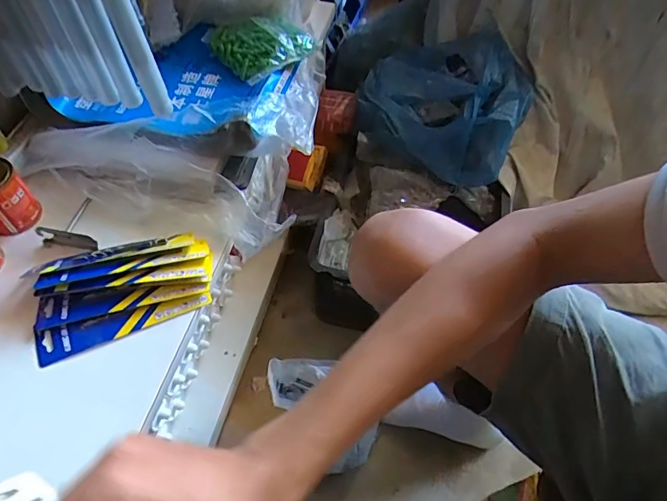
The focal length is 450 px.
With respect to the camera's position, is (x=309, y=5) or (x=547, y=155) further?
(x=547, y=155)

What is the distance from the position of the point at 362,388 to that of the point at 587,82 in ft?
2.998

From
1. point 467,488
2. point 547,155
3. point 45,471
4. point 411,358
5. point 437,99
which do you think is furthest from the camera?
point 547,155

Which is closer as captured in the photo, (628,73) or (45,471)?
(45,471)

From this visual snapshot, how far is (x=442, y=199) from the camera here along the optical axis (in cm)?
78.6

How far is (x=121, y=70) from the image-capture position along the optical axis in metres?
0.435

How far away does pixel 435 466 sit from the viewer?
27.80 inches

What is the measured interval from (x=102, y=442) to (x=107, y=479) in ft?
0.995

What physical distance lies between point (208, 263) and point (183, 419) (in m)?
0.329

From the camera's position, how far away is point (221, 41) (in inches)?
24.34

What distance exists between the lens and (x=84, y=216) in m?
0.530

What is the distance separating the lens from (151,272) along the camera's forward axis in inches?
18.06

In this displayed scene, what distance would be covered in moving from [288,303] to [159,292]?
42.1 cm

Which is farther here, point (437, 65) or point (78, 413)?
point (437, 65)

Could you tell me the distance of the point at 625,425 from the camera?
0.364 m

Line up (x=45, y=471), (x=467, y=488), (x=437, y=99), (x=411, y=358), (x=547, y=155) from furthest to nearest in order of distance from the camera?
(x=547, y=155) → (x=437, y=99) → (x=467, y=488) → (x=45, y=471) → (x=411, y=358)

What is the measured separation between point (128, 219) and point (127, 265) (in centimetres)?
9.6

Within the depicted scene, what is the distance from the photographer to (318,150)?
83.8 centimetres

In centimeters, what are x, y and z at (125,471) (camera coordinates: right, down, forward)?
(-10.2, 10.8, 22.1)

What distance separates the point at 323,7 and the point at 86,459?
83.3 cm

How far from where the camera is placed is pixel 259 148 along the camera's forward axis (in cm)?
53.1

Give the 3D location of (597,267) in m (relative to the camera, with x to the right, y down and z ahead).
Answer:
(0.168, 0.011, 0.288)

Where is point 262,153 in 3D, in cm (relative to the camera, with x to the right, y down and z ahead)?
(-8.5, -11.7, 54.0)
